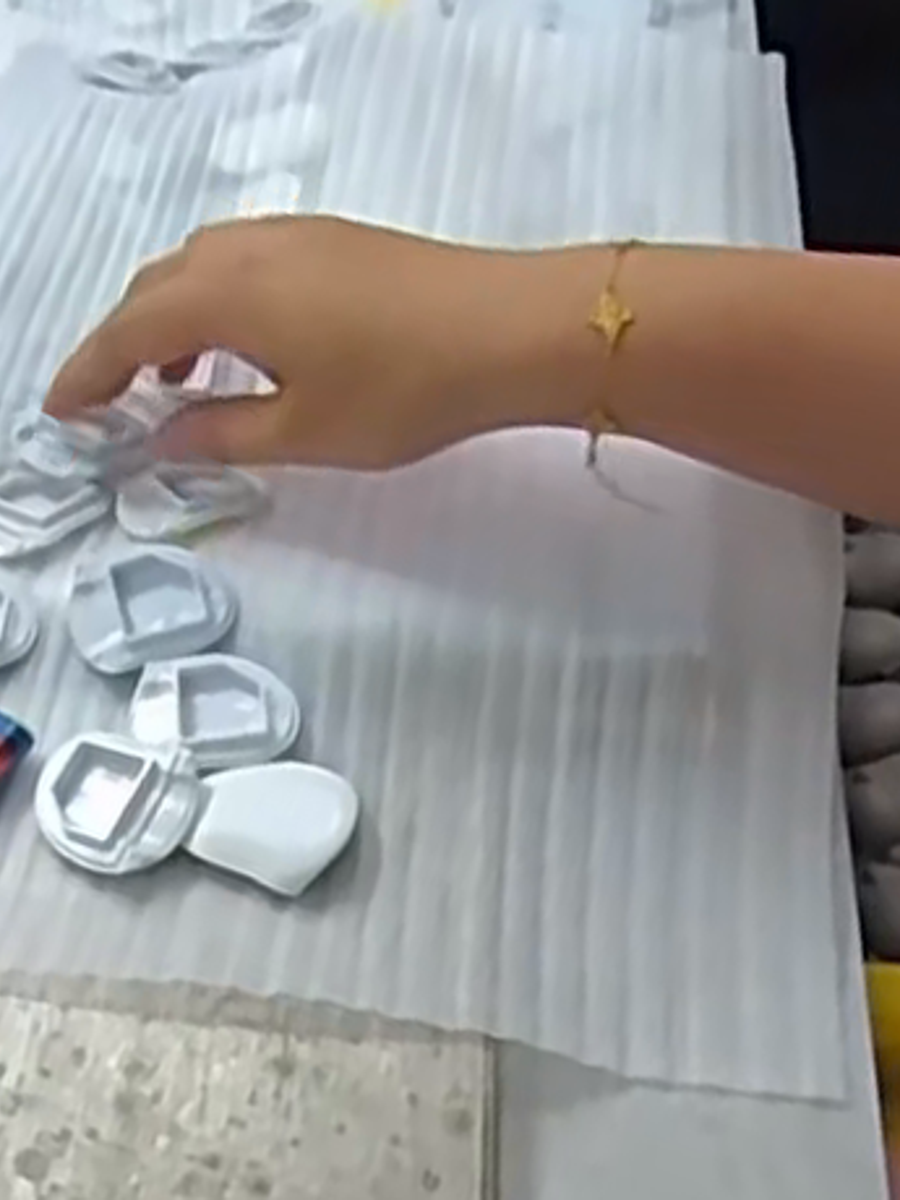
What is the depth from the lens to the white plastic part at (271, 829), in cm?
38.5
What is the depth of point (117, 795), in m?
0.382
